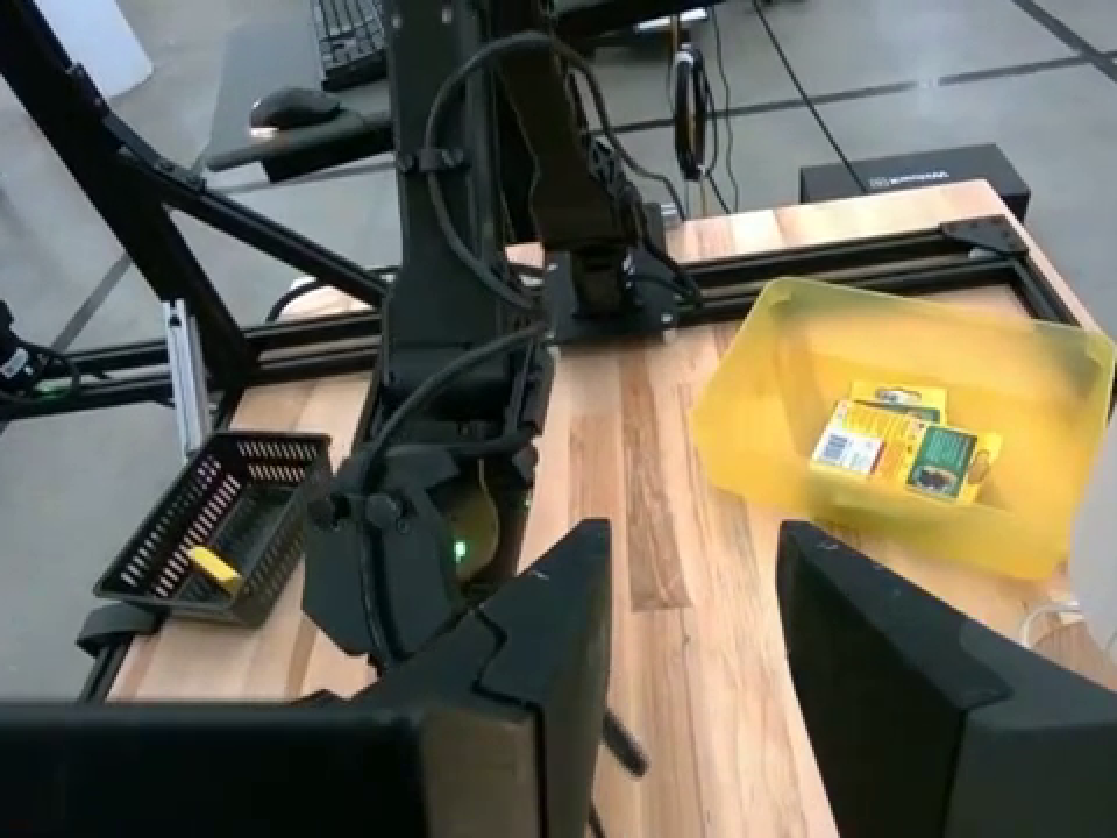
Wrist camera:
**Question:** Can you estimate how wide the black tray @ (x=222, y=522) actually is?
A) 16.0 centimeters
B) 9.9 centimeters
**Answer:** A) 16.0 centimeters

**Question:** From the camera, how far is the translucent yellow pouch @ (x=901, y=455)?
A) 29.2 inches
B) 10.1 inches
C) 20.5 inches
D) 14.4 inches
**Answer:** C) 20.5 inches

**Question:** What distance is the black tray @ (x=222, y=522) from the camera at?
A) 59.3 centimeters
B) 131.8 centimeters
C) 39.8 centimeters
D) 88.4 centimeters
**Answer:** A) 59.3 centimeters

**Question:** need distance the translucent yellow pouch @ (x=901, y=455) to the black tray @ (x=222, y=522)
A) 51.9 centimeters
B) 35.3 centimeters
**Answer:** A) 51.9 centimeters

